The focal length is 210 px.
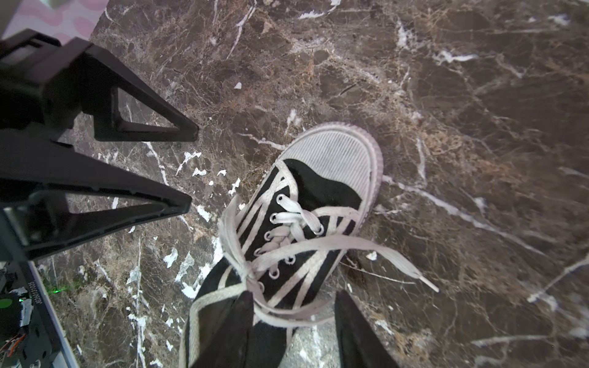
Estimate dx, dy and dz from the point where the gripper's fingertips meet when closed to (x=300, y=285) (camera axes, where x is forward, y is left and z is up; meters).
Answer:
(0.052, -0.006, -0.016)

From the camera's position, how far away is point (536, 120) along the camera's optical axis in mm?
154

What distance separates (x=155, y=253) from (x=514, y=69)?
40.1 cm

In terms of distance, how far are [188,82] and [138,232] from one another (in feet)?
0.663

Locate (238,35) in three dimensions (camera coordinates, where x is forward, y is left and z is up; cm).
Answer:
(26.6, 7.1, 18.1)

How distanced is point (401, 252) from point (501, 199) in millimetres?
81

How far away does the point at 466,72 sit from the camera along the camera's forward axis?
17.4 centimetres

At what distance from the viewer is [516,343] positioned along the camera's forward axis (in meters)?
0.142

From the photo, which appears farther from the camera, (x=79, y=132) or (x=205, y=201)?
(x=79, y=132)

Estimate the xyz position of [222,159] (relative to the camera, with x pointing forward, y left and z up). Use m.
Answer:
(0.247, 0.085, 0.028)

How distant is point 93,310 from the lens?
28.7cm

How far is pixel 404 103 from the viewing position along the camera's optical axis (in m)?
0.187

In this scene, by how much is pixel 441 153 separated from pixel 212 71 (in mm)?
277

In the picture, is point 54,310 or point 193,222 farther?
point 54,310

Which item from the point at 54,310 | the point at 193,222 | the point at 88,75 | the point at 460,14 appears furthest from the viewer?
the point at 54,310

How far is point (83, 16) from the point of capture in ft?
1.381

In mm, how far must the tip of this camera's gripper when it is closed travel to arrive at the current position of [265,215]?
84

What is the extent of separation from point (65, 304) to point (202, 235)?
0.270 m

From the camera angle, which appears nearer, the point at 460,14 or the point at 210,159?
the point at 460,14

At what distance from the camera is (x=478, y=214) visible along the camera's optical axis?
0.159m

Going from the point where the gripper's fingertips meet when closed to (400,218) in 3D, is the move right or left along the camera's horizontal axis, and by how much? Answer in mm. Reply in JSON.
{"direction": "right", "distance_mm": 92}

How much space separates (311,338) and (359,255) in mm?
83

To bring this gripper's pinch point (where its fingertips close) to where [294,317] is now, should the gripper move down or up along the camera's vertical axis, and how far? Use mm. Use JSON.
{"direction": "down", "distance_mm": 32}

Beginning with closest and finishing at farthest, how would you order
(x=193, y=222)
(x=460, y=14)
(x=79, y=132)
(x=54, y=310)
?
1. (x=460, y=14)
2. (x=193, y=222)
3. (x=54, y=310)
4. (x=79, y=132)

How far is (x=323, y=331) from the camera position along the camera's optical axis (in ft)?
0.603

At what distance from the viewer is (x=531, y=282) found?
143mm

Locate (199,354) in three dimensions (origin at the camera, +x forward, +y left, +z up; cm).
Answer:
(14.7, 6.7, -11.3)
